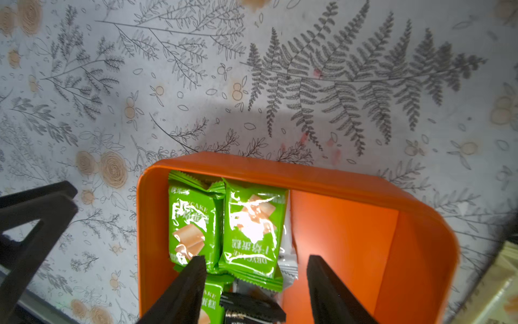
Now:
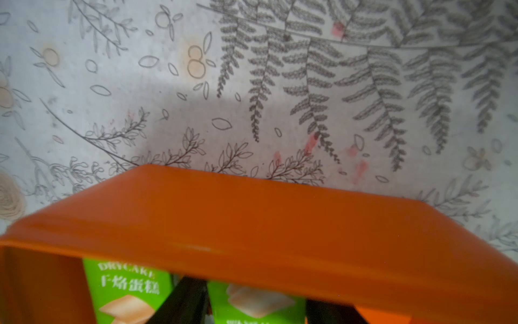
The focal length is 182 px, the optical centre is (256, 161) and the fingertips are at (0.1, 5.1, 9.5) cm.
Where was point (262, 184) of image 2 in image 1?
[273, 162]
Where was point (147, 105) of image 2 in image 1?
[208, 115]
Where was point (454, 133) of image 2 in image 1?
[395, 131]
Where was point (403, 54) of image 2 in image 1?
[356, 85]
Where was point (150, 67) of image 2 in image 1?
[211, 95]
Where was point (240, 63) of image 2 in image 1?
[261, 91]
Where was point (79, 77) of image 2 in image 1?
[172, 100]
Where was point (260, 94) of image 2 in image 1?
[273, 108]
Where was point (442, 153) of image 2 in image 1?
[389, 144]
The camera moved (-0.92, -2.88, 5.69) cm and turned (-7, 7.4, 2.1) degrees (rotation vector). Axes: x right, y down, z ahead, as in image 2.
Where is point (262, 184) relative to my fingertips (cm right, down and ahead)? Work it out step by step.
In image 1: (273, 162)
Lens distortion: small
Corrected for the turn = (273, 162) rotated by (7, -7.4, -2.1) degrees = (249, 139)
Shift in y = 139 − 184 = -45 px
Pixels from centre = 139 − 161 = -22 px
Depth = (focal length × move down − pixels from centre × move ahead) ÷ shift = (182 × (-2.88) − (-22) × 5.69) ÷ (-45) = (-524.16 − (-125.18)) ÷ (-45) = -398.98 ÷ (-45) = 8.9 cm
Right of the camera = (x − centre x) × depth ÷ focal length = (262 − 256) × 8.9 ÷ 182 = 0.3 cm
Down from the camera = (y − centre y) × depth ÷ focal length = (184 − 161) × 8.9 ÷ 182 = 1.1 cm
Offset = (right, down, depth) − fingertips = (0.3, 1.1, 8.9) − (0.1, 5.1, 9.5) = (0.2, -4.0, -0.6) cm
Between the fingers? no
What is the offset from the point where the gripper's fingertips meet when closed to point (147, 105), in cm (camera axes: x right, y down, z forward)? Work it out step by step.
In image 1: (208, 115)
Lens distortion: small
Corrected for the turn = (208, 115) rotated by (7, -7.4, -2.1) degrees = (177, 90)
Shift in x = 177 − 147 = 30 px
Pixels from centre = 177 − 256 = -79 px
Depth = (focal length × move right − pixels from centre × move ahead) ÷ shift = (182 × (-0.92) − (-79) × 5.69) ÷ 30 = (-167.44 − (-449.51)) ÷ 30 = 282.07 ÷ 30 = 9.4 cm
Right of the camera ≈ -5.6 cm
Down from the camera ≈ -2.7 cm
Offset = (right, down, depth) − fingertips = (-5.6, -2.7, 9.4) − (0.1, 5.1, 9.5) = (-5.7, -7.8, -0.1) cm
Between the fingers? no
